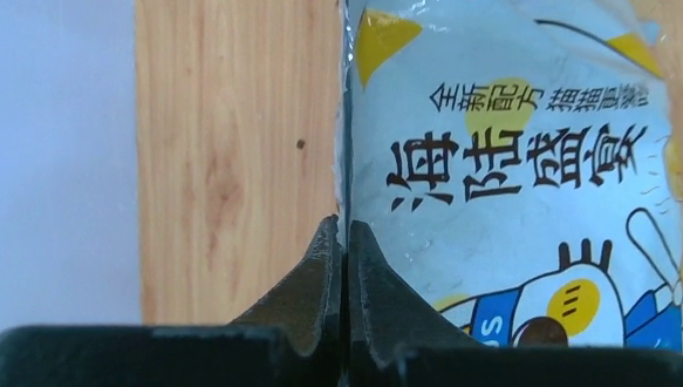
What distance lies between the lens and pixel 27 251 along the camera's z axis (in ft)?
1.772

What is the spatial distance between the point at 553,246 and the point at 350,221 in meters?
0.094

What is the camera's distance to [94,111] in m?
0.580

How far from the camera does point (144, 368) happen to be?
0.109ft

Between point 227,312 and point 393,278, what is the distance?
1.668 ft

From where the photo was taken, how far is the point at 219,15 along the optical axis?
0.518 meters

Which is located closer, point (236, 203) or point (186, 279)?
point (236, 203)

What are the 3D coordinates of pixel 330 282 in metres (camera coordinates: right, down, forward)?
(-0.002, 0.017, 0.096)

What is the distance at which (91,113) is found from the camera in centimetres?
57.9

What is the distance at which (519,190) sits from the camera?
0.184 metres

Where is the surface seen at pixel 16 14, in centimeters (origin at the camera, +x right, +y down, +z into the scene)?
(-32.6, -17.9, 50.1)

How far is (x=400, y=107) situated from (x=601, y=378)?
133mm

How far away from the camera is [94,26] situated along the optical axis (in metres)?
0.567

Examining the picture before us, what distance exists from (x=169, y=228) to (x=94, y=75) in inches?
7.68

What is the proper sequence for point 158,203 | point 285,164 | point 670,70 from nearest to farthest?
point 670,70 → point 285,164 → point 158,203

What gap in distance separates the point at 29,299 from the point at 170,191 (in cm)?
18.3

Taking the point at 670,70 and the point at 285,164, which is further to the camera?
the point at 285,164

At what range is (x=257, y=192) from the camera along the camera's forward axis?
523mm

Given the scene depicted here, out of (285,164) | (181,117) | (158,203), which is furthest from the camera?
(158,203)

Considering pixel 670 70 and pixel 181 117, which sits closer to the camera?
pixel 670 70

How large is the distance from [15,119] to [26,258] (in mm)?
146

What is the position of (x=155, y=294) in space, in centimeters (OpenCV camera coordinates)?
(-23.5, 12.7, 64.8)

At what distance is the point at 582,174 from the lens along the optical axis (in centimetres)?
19.5
